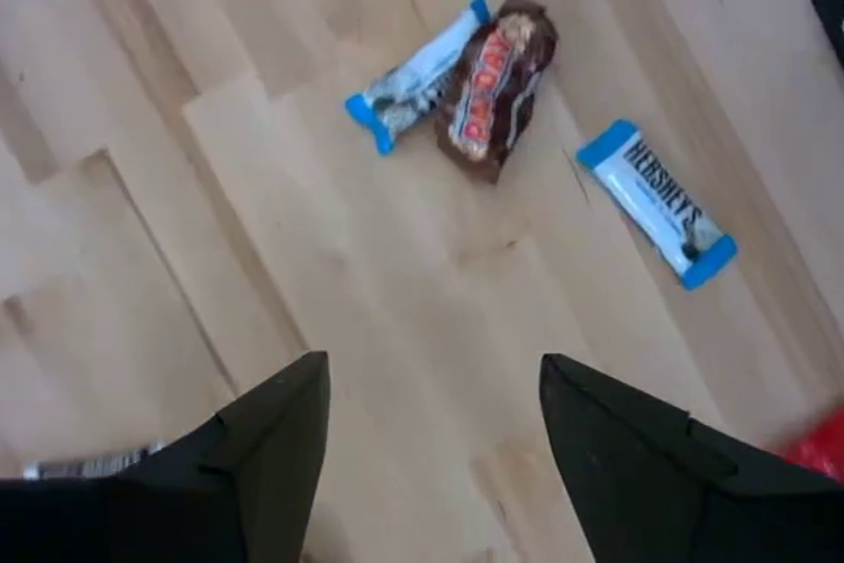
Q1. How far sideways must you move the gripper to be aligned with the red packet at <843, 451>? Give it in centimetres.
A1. Roughly 23.0 centimetres right for the red packet at <843, 451>.

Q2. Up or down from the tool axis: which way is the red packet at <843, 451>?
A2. In the gripper frame, the vertical direction toward the red packet at <843, 451> is down.

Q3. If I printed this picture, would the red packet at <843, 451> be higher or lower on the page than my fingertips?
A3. In the picture, the red packet at <843, 451> appears lower than the fingertips.

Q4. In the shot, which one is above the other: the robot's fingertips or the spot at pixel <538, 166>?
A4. In the shot, the spot at pixel <538, 166> is above the robot's fingertips.

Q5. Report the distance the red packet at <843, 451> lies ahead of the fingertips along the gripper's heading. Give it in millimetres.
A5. Roughly 125 millimetres ahead of the tips.

